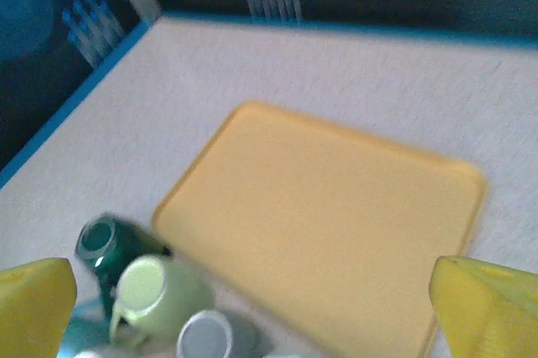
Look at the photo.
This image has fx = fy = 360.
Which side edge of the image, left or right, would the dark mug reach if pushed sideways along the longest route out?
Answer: right
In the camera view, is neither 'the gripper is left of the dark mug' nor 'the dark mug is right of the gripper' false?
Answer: no
